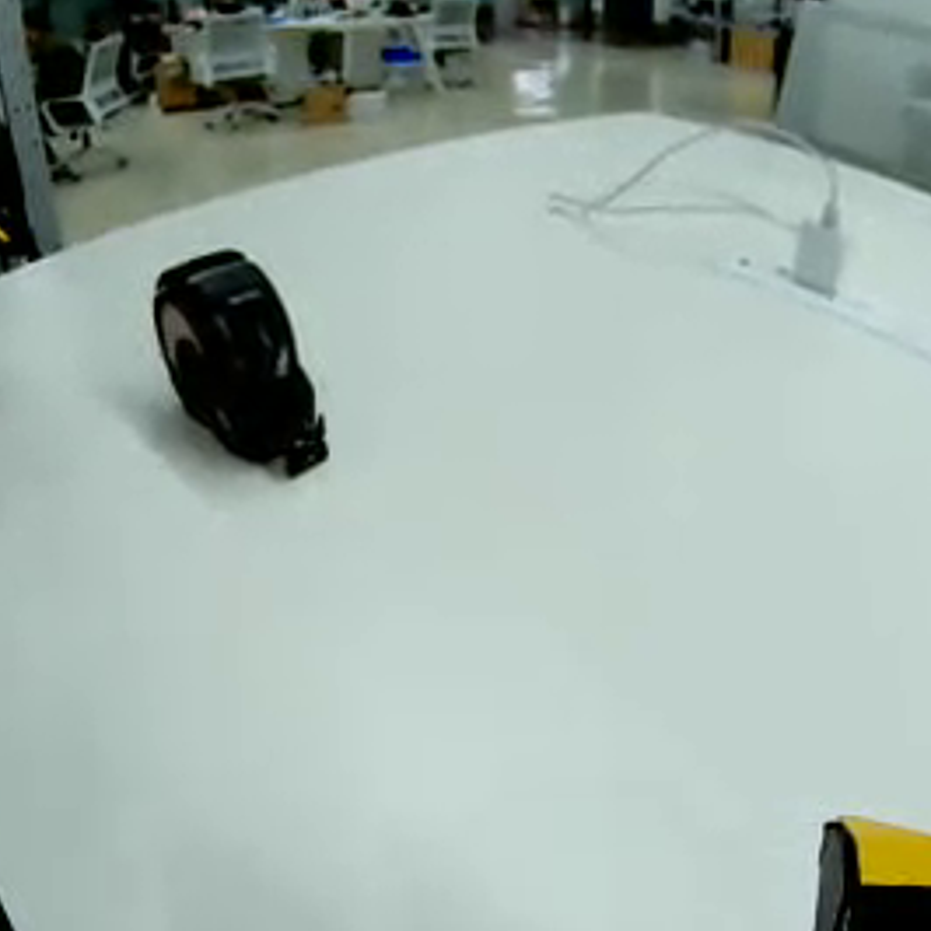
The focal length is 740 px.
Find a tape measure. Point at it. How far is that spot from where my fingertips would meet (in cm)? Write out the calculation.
Where the fingertips would meet: pixel (414, 798), depth ≈ 12.5 cm
Tape measure: pixel (236, 358), depth ≈ 31.5 cm
Forward = object depth - fingertip depth = 31.5 - 12.5 = 19.0 cm
Right of the fingertips ≈ -7.2 cm
Down from the fingertips ≈ -10.5 cm
Straight-line distance = √(forward² + right² + down²) = √(19.0² + (-7.2)² + (-10.5)²) = 22.9 cm
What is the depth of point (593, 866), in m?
0.18
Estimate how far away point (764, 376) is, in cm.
38.7
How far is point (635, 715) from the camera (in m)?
0.22
